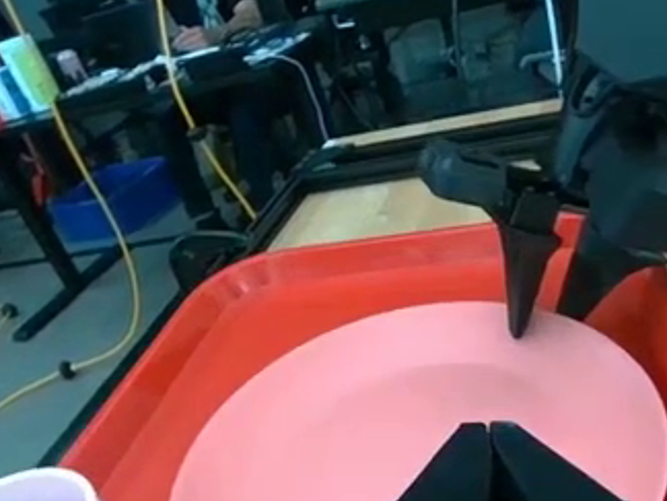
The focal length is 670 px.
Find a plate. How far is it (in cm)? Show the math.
Pixel: (313, 448)
Endpoints: (175, 482), (654, 389)
Span in pixels = √((654 − 175)² + (482 − 389)²) = 488 px
Physical span ≈ 24.9 cm
Distance = focal length × physical span ÷ span in pixels = 670 × 24.9 ÷ 488 = 34.2 cm
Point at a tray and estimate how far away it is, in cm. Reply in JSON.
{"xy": [287, 295], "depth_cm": 54.2}
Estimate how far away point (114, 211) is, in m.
2.846
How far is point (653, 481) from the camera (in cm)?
28.5
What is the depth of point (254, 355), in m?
0.479
